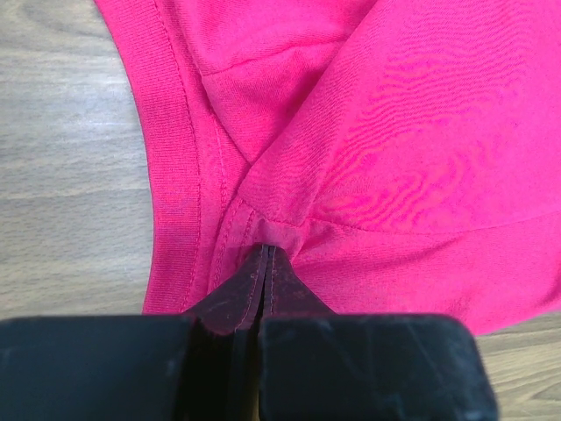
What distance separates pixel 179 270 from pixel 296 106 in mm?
84

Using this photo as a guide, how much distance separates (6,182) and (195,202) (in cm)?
7.1

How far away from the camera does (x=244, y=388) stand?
6.1 centimetres

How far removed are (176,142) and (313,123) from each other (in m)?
0.054

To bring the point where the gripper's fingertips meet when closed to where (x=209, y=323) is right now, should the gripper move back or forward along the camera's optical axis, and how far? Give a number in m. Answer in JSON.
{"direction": "back", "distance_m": 0.078}

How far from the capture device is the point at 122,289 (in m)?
0.147

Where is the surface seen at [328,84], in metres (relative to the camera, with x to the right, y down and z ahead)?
(0.017, -0.050, 0.132)

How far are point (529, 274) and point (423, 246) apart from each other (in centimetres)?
6.5

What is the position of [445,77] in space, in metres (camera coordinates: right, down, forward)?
(0.070, -0.059, 0.146)

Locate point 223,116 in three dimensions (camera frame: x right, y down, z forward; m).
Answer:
(-0.023, -0.038, 0.133)

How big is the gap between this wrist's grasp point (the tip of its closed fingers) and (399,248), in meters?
0.060

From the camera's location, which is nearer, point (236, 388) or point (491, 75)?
point (236, 388)

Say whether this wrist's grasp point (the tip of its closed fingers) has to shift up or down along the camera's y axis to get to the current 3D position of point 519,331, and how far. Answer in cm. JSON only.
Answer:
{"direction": "down", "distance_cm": 4.8}

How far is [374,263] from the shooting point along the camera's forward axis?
0.514 ft

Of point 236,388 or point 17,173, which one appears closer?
point 236,388

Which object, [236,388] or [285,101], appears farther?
[285,101]

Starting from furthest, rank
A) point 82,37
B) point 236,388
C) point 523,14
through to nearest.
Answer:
point 523,14 > point 82,37 > point 236,388

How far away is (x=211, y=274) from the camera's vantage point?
143 mm

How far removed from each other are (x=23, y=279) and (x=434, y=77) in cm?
19.1

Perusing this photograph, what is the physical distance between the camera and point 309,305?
0.272ft

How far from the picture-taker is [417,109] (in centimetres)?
14.6

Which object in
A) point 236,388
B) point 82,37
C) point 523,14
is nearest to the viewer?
point 236,388

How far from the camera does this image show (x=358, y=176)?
5.71 inches

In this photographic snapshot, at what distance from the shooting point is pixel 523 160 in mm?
162

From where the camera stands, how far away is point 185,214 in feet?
0.460

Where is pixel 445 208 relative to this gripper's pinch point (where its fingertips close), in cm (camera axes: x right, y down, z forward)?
(8.1, -2.0, 0.9)

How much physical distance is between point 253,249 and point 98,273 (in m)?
0.067
